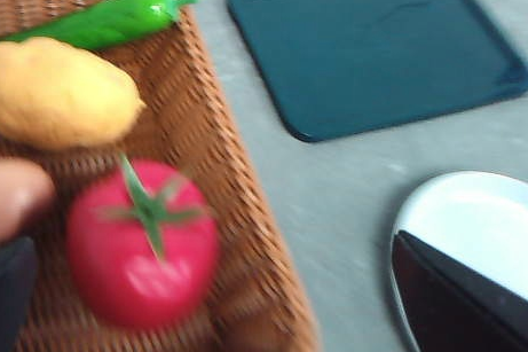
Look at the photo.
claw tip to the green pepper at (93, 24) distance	250 millimetres
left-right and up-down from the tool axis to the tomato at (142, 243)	35 millimetres to the left / 68 millimetres down
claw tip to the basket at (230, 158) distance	175 millimetres
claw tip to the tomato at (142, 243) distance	129 millimetres
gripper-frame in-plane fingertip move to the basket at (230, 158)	7 millimetres to the right / 53 millimetres down
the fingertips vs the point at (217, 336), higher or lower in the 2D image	higher
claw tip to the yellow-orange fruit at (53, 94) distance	195 millimetres
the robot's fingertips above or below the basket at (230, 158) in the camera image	below
